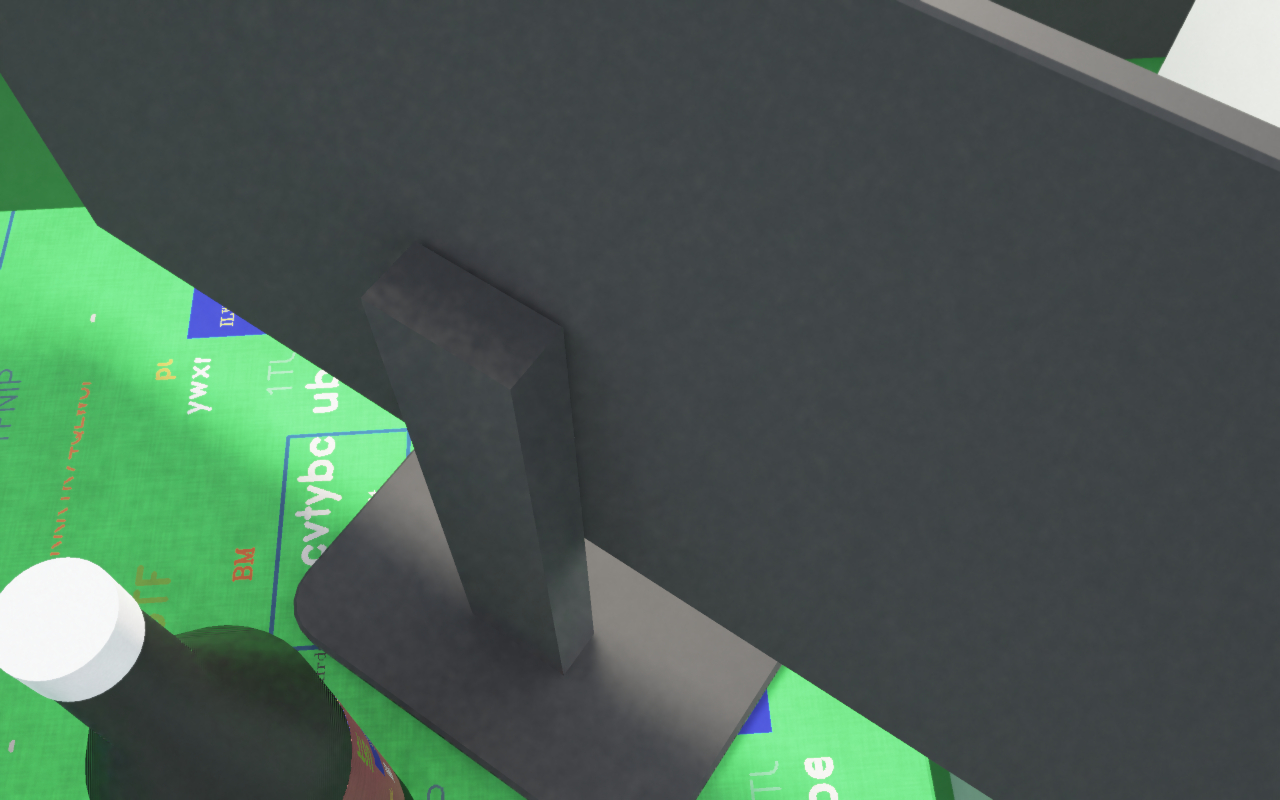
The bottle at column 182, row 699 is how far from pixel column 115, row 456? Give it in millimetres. That's roughly 358 millimeters.
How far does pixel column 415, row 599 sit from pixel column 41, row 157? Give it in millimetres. Close to 1346 millimeters.
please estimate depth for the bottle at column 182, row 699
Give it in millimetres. 320 millimeters.
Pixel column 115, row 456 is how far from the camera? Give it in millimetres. Around 637 millimeters.
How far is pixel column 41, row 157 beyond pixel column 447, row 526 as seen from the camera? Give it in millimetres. Something like 1157 millimeters.
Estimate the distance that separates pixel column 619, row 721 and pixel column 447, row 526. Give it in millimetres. Straight line: 139 millimeters.
